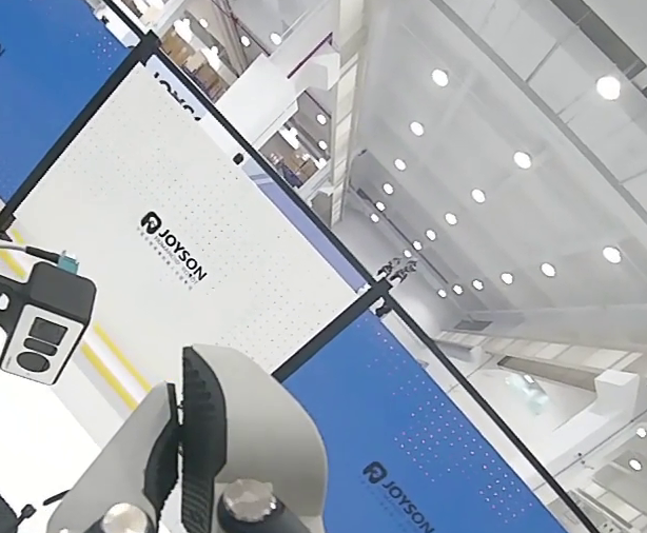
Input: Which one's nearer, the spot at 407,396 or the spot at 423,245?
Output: The spot at 407,396.
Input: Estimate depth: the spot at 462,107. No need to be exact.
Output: The spot at 462,107 sits about 6.0 meters away.
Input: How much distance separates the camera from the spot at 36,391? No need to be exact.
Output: 0.5 meters, roughly.
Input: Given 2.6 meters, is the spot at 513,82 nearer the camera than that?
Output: No
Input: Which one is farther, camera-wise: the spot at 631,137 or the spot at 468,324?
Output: It would be the spot at 468,324.
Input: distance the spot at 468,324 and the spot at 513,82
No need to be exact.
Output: roughly 3.8 meters
